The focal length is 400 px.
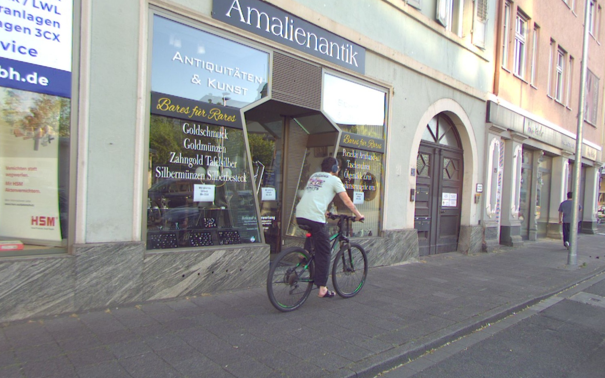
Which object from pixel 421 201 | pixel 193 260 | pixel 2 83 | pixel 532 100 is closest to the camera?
pixel 2 83

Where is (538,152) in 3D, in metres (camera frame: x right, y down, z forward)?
(8.00, -1.18, 13.97)

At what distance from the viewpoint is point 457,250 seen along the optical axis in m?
9.88

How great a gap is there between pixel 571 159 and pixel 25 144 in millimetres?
18791

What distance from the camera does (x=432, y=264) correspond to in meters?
8.03

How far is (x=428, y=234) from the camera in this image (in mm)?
9339

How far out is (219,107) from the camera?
517 centimetres

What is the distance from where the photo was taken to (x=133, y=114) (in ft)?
14.5

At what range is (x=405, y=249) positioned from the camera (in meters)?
8.07

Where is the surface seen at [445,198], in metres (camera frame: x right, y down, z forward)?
(3.47, 0.24, 9.88)

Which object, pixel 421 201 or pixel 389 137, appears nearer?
pixel 389 137

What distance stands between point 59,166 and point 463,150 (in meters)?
9.04

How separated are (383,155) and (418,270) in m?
2.14

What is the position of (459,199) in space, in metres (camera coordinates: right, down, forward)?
(4.00, 0.26, 10.33)

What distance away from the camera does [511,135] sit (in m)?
11.9

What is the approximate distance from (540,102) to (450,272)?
880 centimetres

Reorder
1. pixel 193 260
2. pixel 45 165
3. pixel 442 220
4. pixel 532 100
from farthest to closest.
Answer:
pixel 532 100 > pixel 442 220 > pixel 193 260 > pixel 45 165

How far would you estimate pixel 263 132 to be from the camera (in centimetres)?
1193

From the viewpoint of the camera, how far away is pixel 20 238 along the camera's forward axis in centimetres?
410

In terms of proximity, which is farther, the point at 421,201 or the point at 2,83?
the point at 421,201

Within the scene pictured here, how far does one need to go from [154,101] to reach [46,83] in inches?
42.5

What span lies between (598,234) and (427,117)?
13.4 metres

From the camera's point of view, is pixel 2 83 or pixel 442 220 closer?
pixel 2 83
